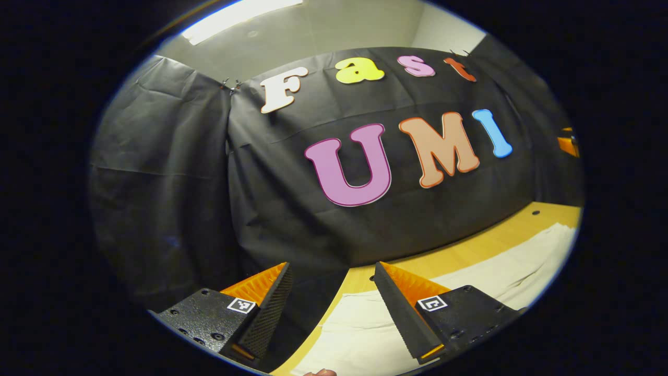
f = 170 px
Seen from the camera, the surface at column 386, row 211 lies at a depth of 67 centimeters.
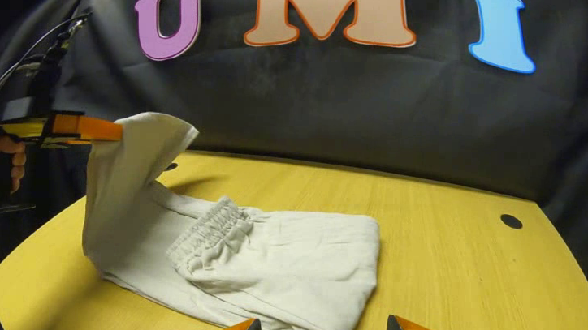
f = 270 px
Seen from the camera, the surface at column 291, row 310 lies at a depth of 21 centimeters.
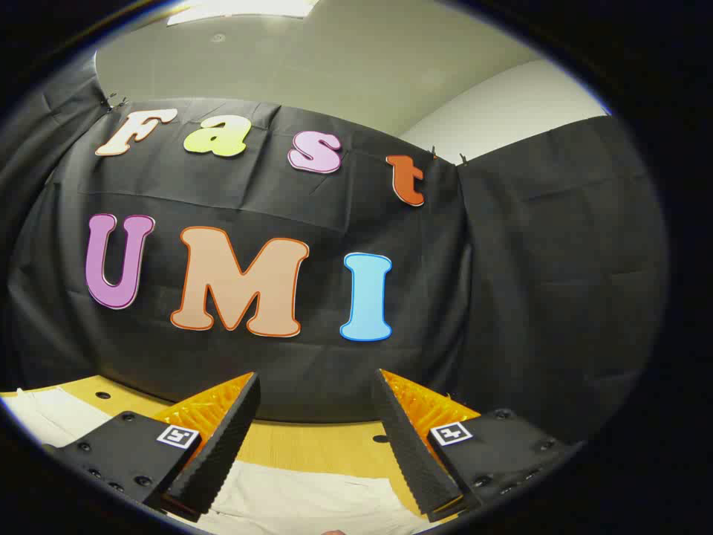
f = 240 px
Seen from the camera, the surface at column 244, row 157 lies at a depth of 58 centimeters.
